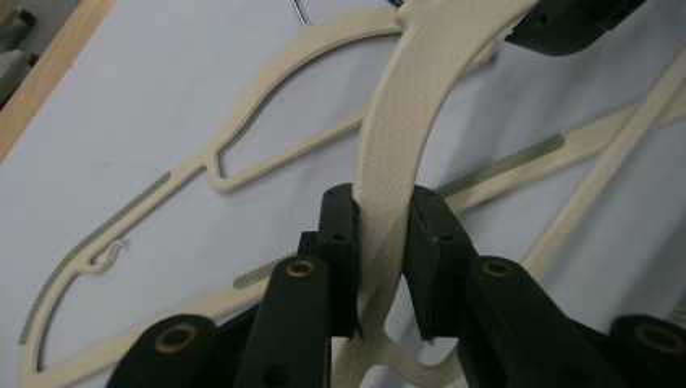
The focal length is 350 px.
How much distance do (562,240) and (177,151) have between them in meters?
0.196

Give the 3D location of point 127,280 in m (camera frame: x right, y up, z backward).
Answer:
(-0.116, -0.046, -0.186)

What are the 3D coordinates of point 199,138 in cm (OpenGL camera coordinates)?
(-8.3, 3.2, -20.3)

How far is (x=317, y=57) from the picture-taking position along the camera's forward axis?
0.195 meters

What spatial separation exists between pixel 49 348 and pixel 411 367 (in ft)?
0.652

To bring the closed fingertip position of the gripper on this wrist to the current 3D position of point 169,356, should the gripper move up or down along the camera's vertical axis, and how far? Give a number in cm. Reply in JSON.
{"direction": "down", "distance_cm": 1.8}

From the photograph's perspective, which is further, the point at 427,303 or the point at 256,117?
the point at 256,117

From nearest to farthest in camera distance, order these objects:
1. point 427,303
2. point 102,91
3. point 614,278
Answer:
point 427,303 → point 614,278 → point 102,91

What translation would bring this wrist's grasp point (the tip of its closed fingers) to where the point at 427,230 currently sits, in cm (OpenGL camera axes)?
(0.9, 0.0, 3.8)

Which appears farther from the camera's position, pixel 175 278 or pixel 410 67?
pixel 175 278

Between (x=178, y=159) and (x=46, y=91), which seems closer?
(x=178, y=159)

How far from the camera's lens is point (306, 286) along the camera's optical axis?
0.064 m

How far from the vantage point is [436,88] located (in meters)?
0.081

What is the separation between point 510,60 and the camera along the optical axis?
6.27 inches

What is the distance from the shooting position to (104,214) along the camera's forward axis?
206 millimetres

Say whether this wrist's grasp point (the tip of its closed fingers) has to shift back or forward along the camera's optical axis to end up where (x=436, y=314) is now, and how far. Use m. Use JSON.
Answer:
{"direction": "back", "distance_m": 0.039}

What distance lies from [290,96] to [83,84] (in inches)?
6.89

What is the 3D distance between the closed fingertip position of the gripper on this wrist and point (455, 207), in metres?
0.046

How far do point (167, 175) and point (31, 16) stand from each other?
6.755 ft

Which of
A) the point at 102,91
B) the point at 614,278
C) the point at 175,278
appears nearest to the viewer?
the point at 614,278

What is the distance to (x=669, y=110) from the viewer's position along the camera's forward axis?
131 millimetres

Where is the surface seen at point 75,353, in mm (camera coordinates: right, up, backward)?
(-140, -83, -181)

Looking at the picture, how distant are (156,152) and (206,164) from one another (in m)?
0.042

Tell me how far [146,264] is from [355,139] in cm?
12.8

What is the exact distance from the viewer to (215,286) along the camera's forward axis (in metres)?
0.168

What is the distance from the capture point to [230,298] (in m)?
0.159

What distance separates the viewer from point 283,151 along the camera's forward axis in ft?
0.585
